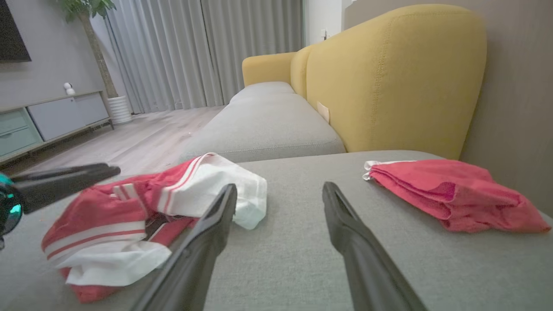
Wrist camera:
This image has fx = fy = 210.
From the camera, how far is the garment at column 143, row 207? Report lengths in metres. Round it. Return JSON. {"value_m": 0.23}
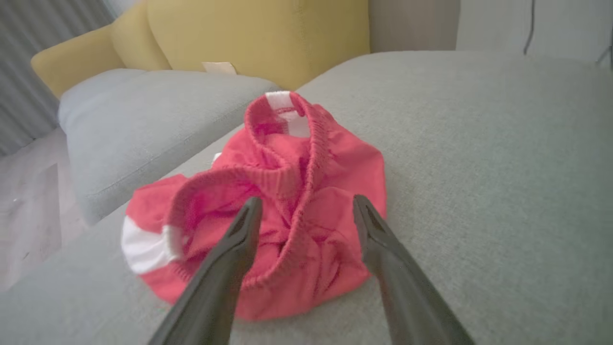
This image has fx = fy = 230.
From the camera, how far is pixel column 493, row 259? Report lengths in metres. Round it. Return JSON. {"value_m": 0.15}
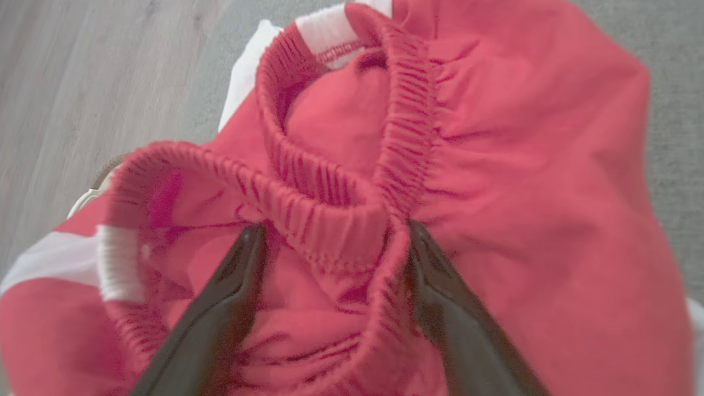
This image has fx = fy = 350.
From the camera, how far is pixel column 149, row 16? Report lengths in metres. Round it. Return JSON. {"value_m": 0.82}
